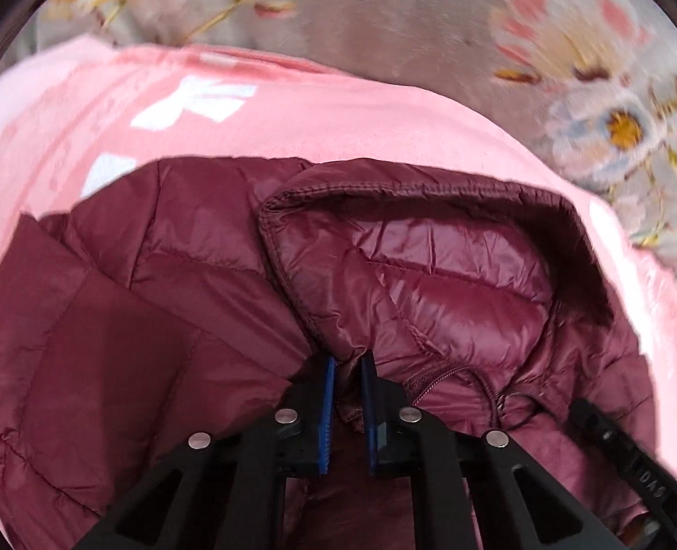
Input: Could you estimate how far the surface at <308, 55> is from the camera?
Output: 23.7 cm or so.
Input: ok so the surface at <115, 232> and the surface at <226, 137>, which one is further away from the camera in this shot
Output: The more distant is the surface at <226, 137>.
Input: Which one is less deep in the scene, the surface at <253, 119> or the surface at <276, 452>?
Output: The closer one is the surface at <276, 452>.
